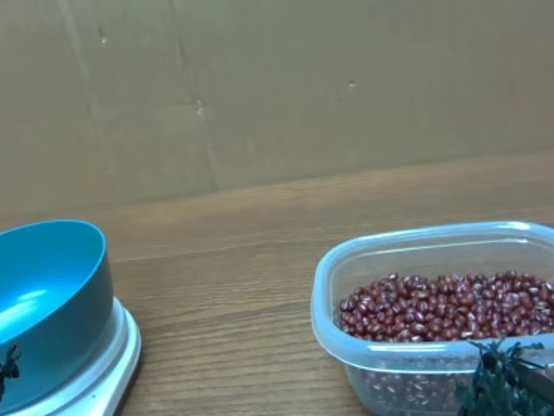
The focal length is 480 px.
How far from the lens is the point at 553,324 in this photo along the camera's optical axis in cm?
28.5

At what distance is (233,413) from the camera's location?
317mm

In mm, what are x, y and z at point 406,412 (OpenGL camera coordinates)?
(73, -116, -281)

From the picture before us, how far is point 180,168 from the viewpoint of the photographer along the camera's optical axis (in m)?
0.646

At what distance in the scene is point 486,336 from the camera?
0.940ft

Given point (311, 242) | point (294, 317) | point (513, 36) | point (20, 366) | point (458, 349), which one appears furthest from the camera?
point (513, 36)

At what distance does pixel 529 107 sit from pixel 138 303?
19.00 inches

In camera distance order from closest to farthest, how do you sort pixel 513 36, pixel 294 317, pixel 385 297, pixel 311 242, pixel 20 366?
pixel 20 366
pixel 385 297
pixel 294 317
pixel 311 242
pixel 513 36

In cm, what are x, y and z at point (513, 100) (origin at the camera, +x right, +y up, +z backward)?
(26.9, 12.3, -56.9)

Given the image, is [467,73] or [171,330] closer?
[171,330]

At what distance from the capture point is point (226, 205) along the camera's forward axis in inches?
23.89

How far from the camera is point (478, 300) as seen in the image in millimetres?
314

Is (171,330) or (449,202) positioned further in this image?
(449,202)

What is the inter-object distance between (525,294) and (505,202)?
0.205 meters

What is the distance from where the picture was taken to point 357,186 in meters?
0.588

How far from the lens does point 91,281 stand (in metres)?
0.300

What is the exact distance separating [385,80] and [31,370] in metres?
0.470

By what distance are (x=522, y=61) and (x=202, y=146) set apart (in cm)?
38.5

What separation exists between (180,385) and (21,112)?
47.4 centimetres

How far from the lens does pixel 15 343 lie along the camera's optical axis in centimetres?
26.2

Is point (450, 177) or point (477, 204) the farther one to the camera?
point (450, 177)

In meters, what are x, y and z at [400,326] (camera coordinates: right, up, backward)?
(0.074, -0.071, -0.299)

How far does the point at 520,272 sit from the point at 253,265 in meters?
0.234
